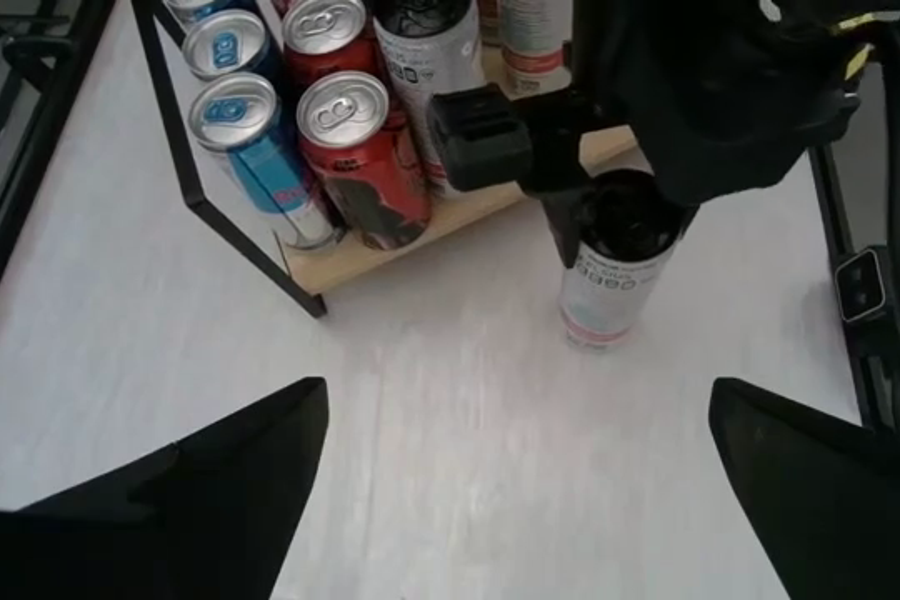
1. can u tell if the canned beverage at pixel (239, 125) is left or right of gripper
left
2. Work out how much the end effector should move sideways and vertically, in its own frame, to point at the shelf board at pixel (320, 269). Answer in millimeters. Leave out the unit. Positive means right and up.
[-120, -58]
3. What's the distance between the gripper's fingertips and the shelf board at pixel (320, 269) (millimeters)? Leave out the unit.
322
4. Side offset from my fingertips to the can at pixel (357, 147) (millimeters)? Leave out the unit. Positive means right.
-71
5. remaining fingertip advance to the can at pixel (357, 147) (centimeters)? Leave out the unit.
21.5
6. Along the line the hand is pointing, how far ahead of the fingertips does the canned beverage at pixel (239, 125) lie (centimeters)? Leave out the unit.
21.6
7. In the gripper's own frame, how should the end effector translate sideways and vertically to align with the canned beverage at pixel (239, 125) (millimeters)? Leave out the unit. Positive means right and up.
[-136, 47]
